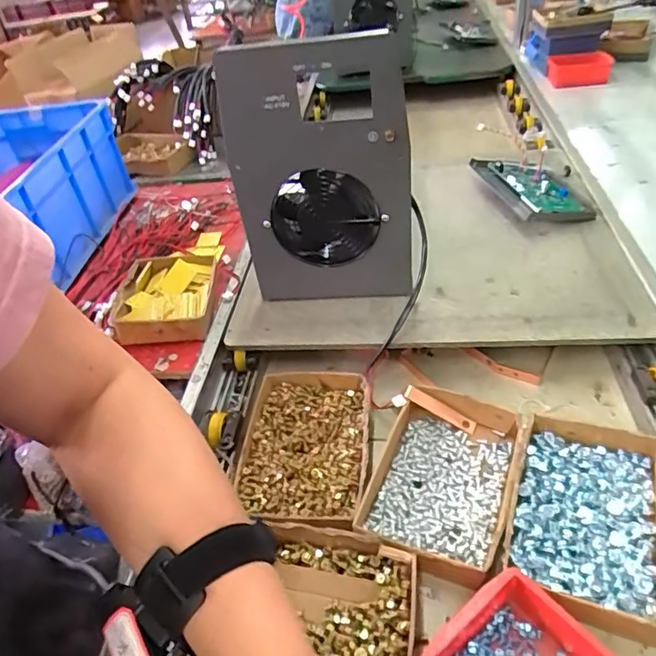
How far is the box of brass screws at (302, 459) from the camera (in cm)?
67.1
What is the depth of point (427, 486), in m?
0.602
